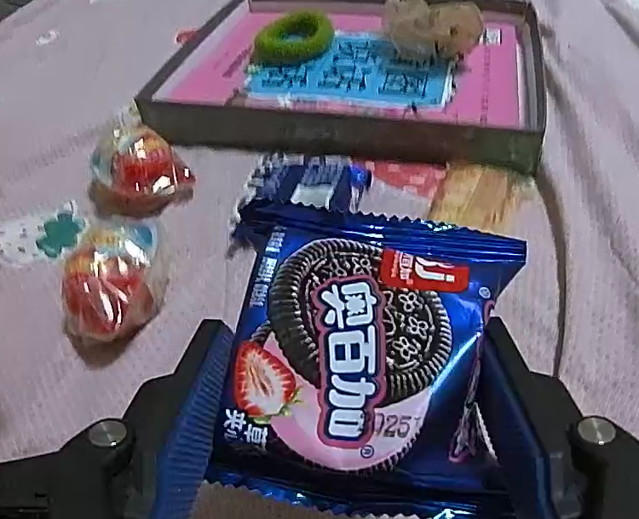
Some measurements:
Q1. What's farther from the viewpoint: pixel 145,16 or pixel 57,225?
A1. Pixel 145,16.

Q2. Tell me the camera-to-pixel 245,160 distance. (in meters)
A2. Around 0.359m.

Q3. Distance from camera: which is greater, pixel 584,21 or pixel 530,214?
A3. Pixel 584,21.

